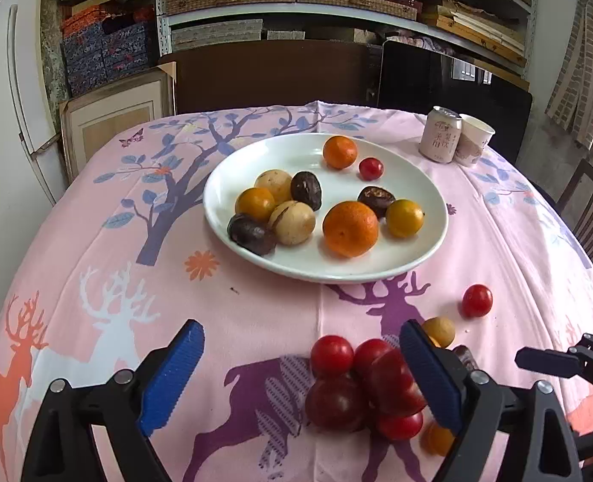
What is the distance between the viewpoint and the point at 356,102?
102.5cm

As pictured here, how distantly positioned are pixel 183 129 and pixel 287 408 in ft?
1.583

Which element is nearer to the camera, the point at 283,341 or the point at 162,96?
the point at 283,341

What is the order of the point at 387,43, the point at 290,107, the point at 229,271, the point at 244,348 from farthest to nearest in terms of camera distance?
1. the point at 387,43
2. the point at 290,107
3. the point at 229,271
4. the point at 244,348

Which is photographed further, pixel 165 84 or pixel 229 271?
pixel 165 84

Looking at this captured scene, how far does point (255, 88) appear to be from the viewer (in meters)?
0.958

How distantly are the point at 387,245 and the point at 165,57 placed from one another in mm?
1167

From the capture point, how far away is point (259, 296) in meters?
0.205

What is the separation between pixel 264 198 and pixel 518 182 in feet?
1.543

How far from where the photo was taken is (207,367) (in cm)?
16.4

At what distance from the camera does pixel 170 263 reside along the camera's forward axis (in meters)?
0.226

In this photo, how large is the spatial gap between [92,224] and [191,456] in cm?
28.4

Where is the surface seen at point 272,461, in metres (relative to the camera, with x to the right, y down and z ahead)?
(-0.016, 0.137, 0.121)

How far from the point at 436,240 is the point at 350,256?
0.260ft

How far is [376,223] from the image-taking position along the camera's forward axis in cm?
21.1

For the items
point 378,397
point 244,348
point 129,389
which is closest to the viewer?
point 129,389

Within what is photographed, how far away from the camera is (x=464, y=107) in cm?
92.7

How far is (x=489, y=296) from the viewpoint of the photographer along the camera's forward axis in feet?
0.592

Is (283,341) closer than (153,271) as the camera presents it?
Yes

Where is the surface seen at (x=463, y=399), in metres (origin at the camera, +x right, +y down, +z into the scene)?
(0.052, 0.048, 0.058)

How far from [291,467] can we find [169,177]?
35.6 cm

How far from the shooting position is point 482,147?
356 mm

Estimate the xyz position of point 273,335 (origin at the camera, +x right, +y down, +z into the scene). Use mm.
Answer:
(-17, 69, 184)
